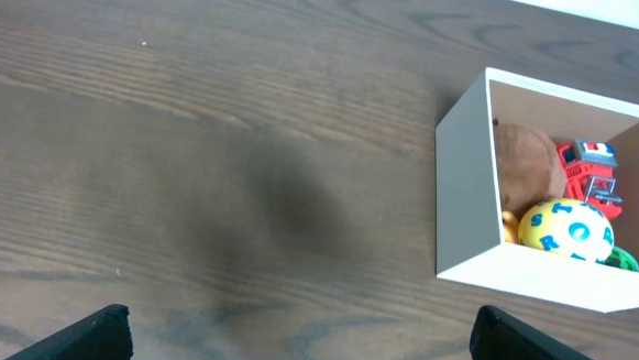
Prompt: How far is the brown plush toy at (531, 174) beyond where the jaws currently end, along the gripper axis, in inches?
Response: 9.0 inches

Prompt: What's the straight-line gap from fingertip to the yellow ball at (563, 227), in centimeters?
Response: 28.4 centimeters

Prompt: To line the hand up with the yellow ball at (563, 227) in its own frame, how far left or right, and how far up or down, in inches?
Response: 8.4 inches to the right / 2.8 inches down

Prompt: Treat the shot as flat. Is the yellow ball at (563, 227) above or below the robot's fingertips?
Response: above

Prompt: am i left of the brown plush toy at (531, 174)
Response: yep

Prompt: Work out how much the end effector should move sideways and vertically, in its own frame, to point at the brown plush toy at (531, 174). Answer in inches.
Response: 8.4 inches to the right / 1.9 inches down

